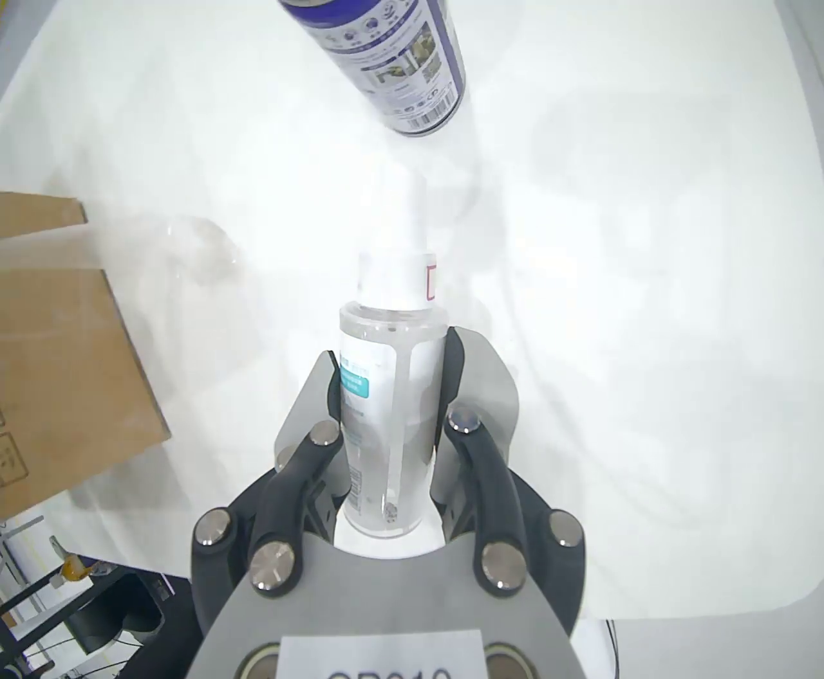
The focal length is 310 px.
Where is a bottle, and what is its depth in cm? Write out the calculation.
Position in the image: (393, 331)
Endpoints: (340, 350), (443, 350)
Size in the image = 443 − 340 = 103 px
Real size ≈ 3.3 cm
Depth = focal length × real size ÷ size in the image = 310 × 3.3 ÷ 103 = 9.9 cm
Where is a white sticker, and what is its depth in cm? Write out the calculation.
Position in the image: (433, 654)
Endpoints: (279, 654), (483, 654)
Size in the image = 483 − 279 = 204 px
Real size ≈ 3.2 cm
Depth = focal length × real size ÷ size in the image = 310 × 3.2 ÷ 204 = 4.9 cm
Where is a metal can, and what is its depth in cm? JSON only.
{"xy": [399, 53], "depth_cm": 9.6}
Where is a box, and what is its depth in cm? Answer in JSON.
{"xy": [78, 406], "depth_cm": 23.4}
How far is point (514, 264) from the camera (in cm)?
16.2
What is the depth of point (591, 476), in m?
0.172
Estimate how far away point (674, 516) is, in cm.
16.1
